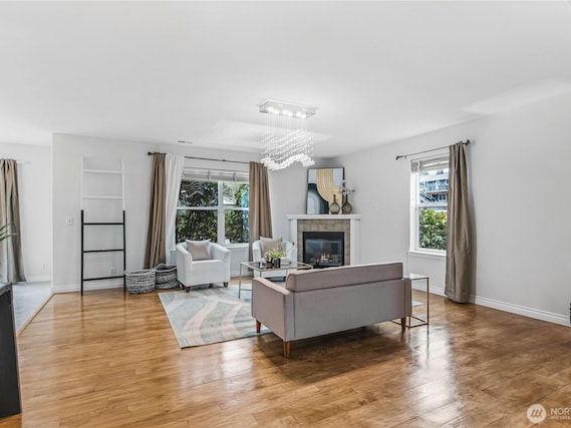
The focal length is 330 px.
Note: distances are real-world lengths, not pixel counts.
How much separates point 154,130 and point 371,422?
478cm

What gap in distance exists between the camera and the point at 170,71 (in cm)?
302

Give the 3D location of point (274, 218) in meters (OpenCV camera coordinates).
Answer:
(-0.23, 0.09, 6.97)

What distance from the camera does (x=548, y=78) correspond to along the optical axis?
3.06 m

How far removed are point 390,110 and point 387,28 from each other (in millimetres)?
1912

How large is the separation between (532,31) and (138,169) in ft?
18.6

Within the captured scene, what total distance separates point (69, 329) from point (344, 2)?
4037 millimetres

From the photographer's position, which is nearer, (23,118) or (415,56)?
(415,56)

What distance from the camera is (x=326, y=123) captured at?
4.67 m

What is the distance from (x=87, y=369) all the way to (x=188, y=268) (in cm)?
250

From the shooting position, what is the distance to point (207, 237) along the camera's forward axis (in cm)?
651

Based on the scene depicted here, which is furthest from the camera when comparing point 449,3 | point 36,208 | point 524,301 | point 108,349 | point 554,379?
point 36,208

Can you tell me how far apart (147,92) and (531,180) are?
14.7 feet

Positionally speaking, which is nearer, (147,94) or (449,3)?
(449,3)

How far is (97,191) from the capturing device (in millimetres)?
5707

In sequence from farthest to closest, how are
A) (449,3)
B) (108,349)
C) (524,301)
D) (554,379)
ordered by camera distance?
(524,301)
(108,349)
(554,379)
(449,3)

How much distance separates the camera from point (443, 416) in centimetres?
195

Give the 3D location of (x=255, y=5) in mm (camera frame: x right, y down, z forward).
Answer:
(-183, -1281, 2022)

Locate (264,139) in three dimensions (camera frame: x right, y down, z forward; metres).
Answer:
(-0.36, -1.28, 5.67)

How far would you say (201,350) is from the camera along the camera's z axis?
300 centimetres

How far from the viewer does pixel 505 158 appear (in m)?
4.03

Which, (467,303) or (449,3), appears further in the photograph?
(467,303)

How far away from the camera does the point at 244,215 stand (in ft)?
22.4
